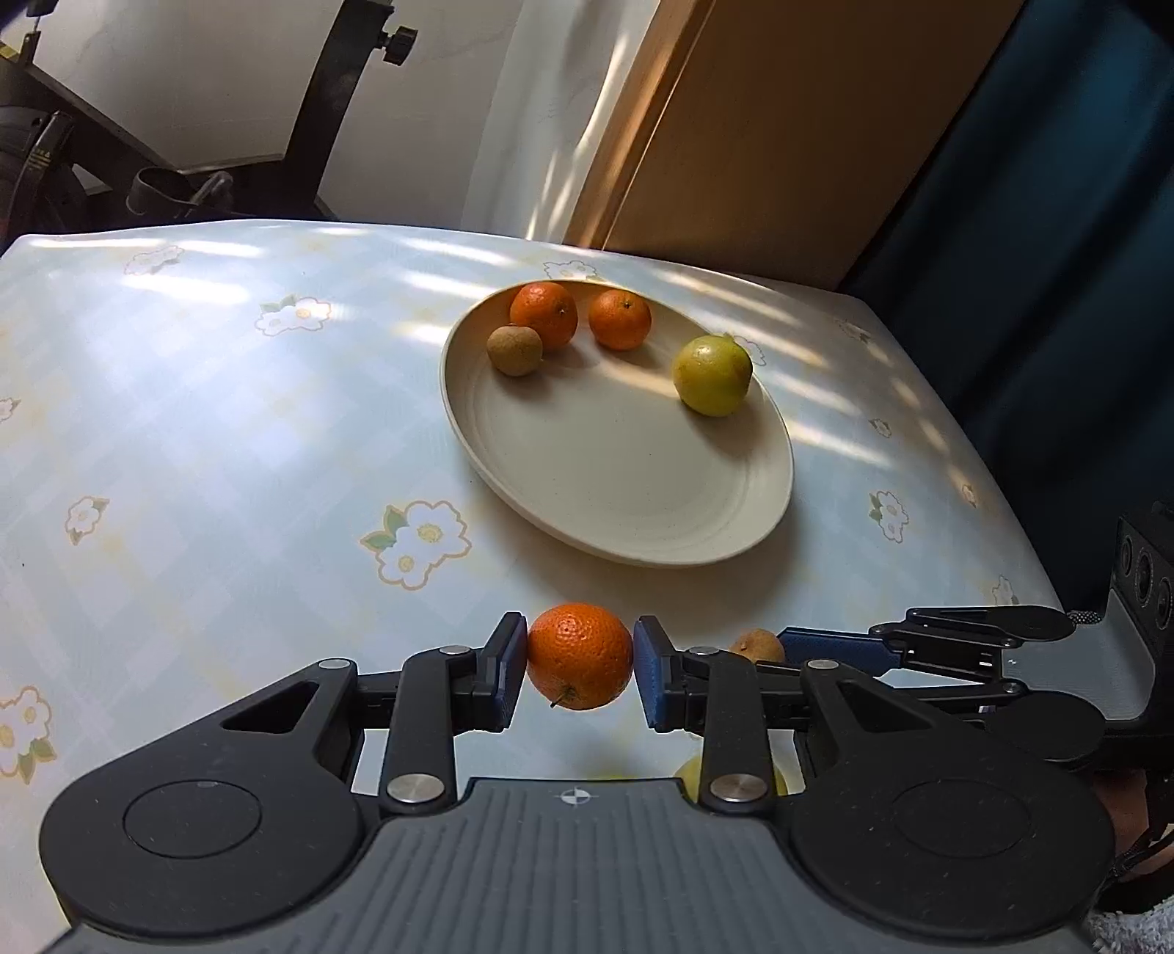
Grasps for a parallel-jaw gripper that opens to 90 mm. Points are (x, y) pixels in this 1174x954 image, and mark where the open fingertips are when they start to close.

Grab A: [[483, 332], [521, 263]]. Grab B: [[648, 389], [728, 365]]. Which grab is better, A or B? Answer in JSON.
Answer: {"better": "B", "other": "finger_hits_object"}

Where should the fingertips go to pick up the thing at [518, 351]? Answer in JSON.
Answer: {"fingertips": [[450, 513], [570, 467]]}

